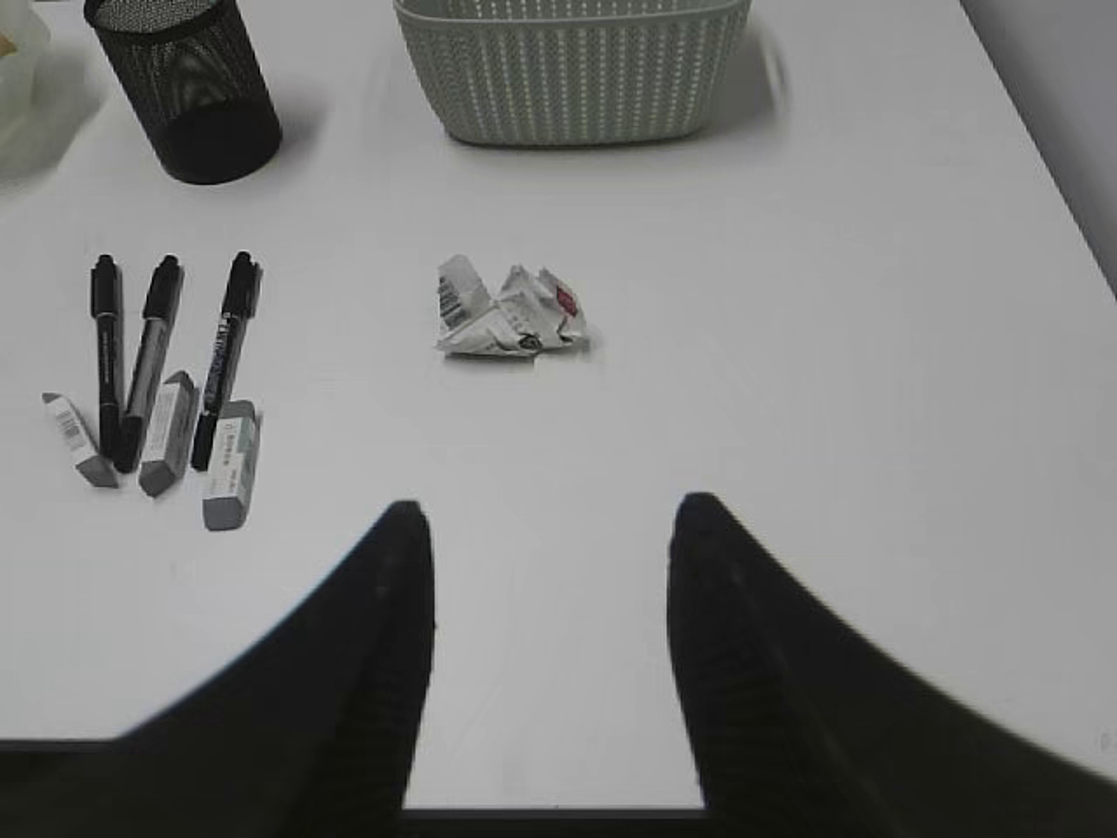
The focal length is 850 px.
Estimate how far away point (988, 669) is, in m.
0.316
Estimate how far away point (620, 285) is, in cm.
44.1
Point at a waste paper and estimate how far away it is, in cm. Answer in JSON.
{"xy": [510, 313], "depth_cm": 41.3}
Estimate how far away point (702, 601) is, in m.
0.100
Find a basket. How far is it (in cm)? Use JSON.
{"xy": [576, 72], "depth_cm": 46.1}
